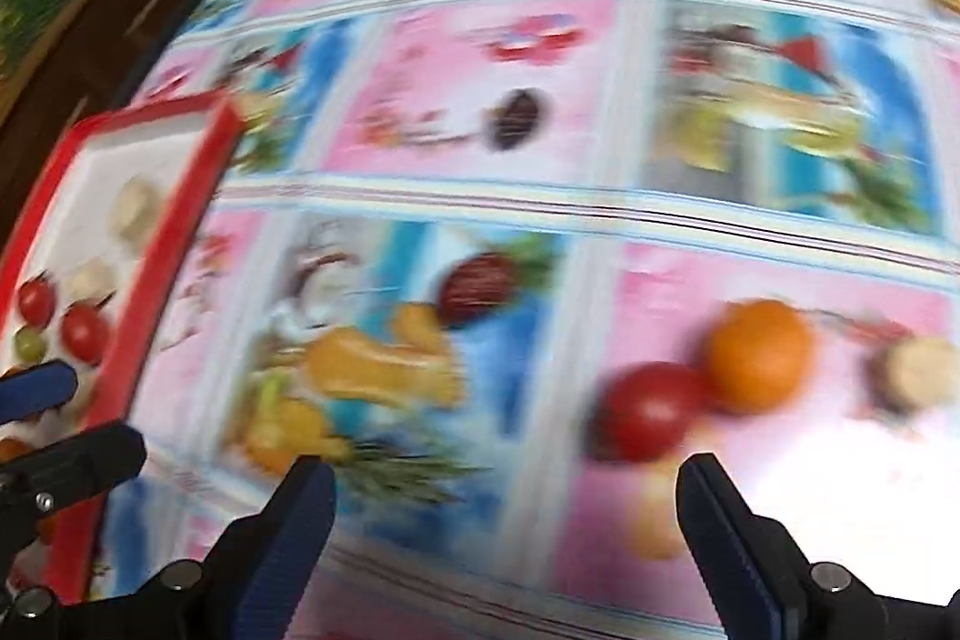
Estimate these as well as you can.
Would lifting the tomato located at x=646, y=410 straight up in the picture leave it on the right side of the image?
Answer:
Yes
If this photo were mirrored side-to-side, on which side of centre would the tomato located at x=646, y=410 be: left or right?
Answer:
Left
